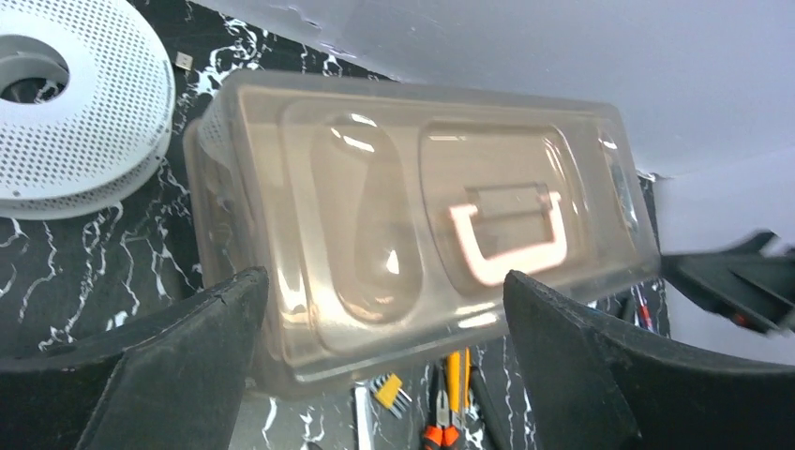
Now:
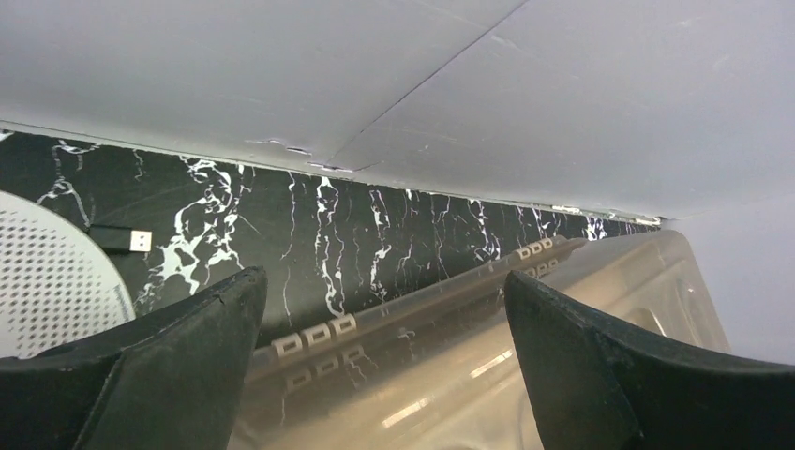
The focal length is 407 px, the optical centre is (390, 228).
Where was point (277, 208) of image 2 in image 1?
[290, 68]
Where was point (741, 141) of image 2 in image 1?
[697, 58]
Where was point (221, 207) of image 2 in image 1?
[246, 56]
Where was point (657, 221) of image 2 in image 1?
[652, 178]
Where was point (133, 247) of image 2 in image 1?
[178, 64]
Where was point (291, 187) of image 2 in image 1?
[303, 55]
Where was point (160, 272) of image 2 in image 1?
[195, 88]
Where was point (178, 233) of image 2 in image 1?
[212, 66]
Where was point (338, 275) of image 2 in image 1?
hidden
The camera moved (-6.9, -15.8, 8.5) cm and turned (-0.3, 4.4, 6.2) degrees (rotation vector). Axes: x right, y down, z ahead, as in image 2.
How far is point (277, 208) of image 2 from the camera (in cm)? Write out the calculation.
Match in image 1: (290, 68)
Lens distortion: small
With the camera's turn undone = (290, 68) rotated by (0.3, -4.4, -6.2) degrees = (239, 75)
Disparity in y = 75 - 208 = -133 px
Pixels from centre = 75 - 228 = -153 px
Depth = (focal length * move down - pixels from centre * move ahead) / disparity = (407 * (-15.8) - (-153) * 8.5) / (-133) = (-6430.6 - (-1300.5)) / (-133) = -5130.1 / (-133) = 38.6 cm
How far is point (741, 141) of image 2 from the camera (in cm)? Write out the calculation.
Match in image 1: (697, 58)
Lens distortion: small
With the camera's turn undone = (697, 58) rotated by (0.3, -4.4, -6.2) degrees = (632, 35)
Disparity in x = 632 - 741 = -109 px
Pixels from centre = 632 - 390 = 242 px
Depth = (focal length * move right - pixels from centre * move ahead) / disparity = (407 * (-6.9) - 242 * 8.5) / (-109) = (-2808.3 - 2057) / (-109) = -4865.3 / (-109) = 44.6 cm
